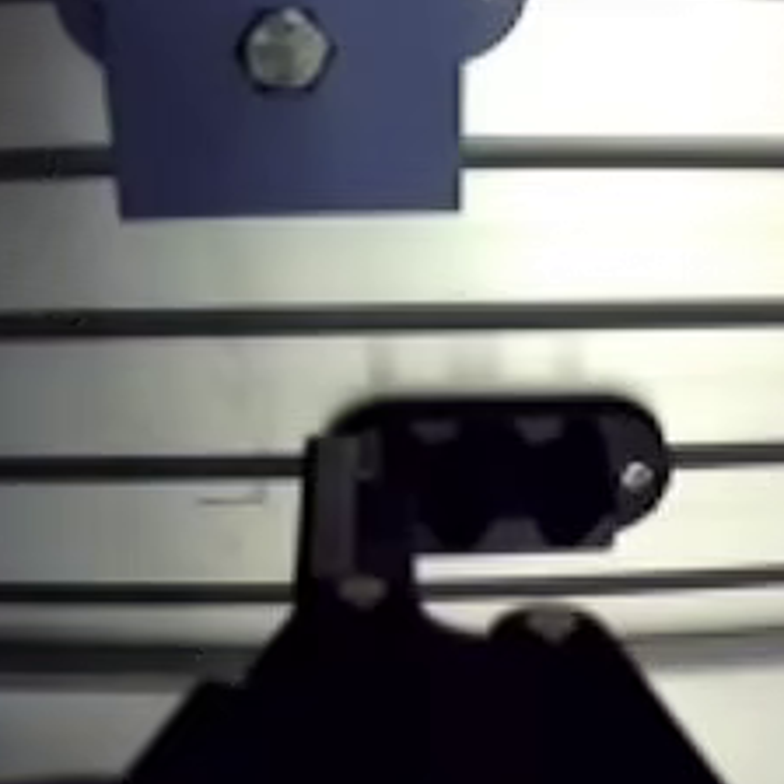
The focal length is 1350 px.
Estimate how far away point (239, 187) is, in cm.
28.3
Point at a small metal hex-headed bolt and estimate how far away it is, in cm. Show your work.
Pixel: (288, 47)
Opposite edges: (243, 50), (334, 50)
Size in the image = 334 − 243 = 91 px
True size ≈ 1.8 cm
Distance from the camera = focal length × true size / size in the image = 1350 × 1.8 / 91 = 26.7 cm
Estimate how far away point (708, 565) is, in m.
0.427
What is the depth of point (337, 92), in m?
0.273
